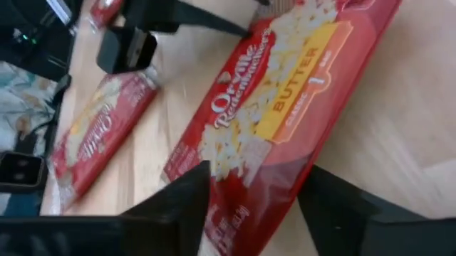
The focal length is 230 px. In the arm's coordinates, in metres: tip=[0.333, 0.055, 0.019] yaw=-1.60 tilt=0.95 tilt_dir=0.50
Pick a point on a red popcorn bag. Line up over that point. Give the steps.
Red popcorn bag: at (90, 141)
Spot straight below the gripper: (251, 168)
Gap right in the picture ≈ -0.192 m
Gap up in the picture ≈ 0.056 m
Picture right, in the arm's axes = (cos(yaw), sin(yaw)) = (cos(-1.60), sin(-1.60)) = (-0.029, -1.000)
Picture up, in the arm's axes = (-sin(yaw), cos(yaw)) = (1.000, -0.029)
Move = gap right × picture right + gap up × picture up = -0.192 × (-0.029, -1.000) + 0.056 × (1.000, -0.029) = (0.062, 0.190) m
New position = tip + move = (0.333, 0.055) + (0.062, 0.190) = (0.395, 0.245) m
Length of the move = √(0.062² + 0.190²) = 0.200 m
Lined up before the move (within 0.02 m)? 0.200 ≥ 0.02, so no
